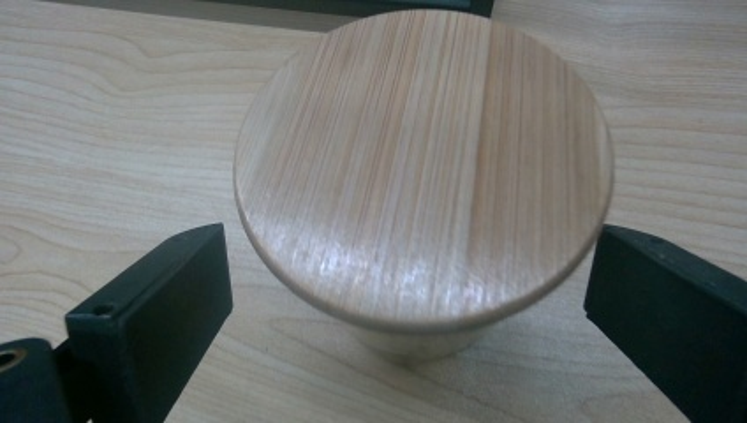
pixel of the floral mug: Floral mug not found
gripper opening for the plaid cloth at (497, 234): No plaid cloth in this image
